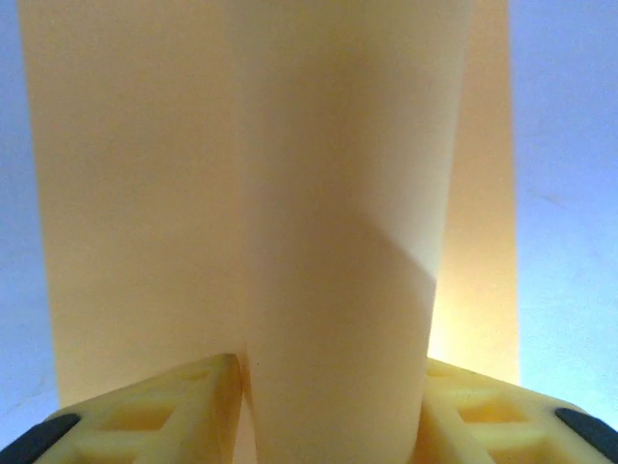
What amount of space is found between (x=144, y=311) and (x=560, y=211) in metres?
0.120

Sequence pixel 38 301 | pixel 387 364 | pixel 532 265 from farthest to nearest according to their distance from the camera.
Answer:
pixel 532 265, pixel 38 301, pixel 387 364

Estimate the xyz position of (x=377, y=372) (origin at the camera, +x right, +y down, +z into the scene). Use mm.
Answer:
(12, 24, 66)

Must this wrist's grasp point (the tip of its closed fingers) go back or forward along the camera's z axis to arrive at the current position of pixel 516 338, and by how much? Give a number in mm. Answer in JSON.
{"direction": "forward", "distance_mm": 27}

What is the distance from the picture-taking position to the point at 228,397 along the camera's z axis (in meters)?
0.083

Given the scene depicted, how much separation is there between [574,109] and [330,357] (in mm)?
95

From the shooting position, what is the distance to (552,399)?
0.067 m

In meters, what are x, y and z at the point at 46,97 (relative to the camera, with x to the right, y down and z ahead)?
(-0.056, -0.029, 0.080)

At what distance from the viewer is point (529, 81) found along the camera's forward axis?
0.320 ft

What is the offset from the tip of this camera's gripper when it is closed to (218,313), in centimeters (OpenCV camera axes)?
(-2.6, -1.3, 0.7)

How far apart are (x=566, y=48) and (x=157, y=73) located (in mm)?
101

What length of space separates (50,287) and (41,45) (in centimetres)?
5.4

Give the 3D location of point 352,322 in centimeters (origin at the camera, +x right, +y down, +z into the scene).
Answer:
(0.7, 1.5, 6.4)

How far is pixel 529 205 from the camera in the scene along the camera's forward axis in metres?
0.108

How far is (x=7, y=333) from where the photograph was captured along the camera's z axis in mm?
92

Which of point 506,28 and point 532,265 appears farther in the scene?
point 532,265

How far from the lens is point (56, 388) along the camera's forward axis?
9.9 cm

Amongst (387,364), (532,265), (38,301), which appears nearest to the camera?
(387,364)

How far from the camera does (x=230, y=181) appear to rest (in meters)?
0.091

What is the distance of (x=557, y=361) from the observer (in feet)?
0.416

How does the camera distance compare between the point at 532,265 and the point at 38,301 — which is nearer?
the point at 38,301

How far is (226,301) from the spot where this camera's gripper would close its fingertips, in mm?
29

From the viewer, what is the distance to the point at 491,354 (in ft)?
0.397

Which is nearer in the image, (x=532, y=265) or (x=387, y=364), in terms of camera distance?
(x=387, y=364)

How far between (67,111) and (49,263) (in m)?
0.036

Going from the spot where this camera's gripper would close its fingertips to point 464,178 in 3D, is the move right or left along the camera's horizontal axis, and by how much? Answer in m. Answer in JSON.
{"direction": "right", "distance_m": 0.040}
